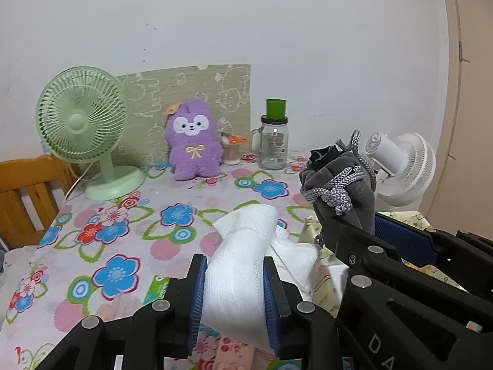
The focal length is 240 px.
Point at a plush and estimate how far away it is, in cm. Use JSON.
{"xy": [194, 140], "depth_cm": 57.4}
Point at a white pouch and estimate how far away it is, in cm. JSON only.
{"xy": [240, 278], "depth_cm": 10.4}
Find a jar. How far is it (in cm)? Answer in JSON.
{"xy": [274, 144], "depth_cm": 59.8}
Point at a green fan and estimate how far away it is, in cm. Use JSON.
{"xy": [83, 125], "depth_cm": 38.9}
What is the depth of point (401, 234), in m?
0.110
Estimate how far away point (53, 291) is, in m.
0.285
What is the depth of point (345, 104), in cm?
72.4
